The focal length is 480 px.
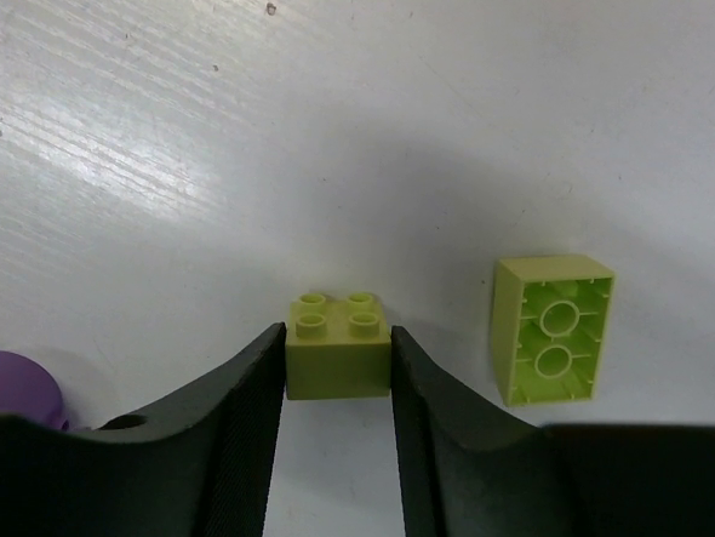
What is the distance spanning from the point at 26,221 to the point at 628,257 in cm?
20.3

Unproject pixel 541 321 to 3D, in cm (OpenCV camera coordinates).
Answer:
(5.8, 1.7, 15.0)

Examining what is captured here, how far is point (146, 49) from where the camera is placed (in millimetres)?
134

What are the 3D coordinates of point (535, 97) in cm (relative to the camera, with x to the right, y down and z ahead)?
(5.6, -5.3, 14.9)

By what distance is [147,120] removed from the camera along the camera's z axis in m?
0.141

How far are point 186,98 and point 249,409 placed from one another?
9.5 centimetres

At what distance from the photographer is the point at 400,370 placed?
0.117 m

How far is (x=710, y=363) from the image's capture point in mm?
189

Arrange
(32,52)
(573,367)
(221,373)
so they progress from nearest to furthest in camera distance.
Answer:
1. (221,373)
2. (32,52)
3. (573,367)

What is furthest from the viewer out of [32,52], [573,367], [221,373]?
[573,367]

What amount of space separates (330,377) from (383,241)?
49mm

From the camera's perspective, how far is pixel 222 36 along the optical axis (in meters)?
0.135

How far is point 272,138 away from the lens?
0.477 feet

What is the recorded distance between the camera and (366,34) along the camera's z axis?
0.138m

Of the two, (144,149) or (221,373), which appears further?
(144,149)

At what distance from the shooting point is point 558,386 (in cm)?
16.1

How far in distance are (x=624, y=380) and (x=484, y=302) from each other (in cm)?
7.1

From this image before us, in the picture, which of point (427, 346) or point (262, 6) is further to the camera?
point (427, 346)

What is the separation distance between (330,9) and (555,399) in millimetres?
142

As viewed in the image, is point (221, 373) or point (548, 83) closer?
point (221, 373)

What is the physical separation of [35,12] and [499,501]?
161 millimetres

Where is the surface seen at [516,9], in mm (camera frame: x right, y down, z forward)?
(47, -76, 140)

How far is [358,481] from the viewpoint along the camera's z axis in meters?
0.192
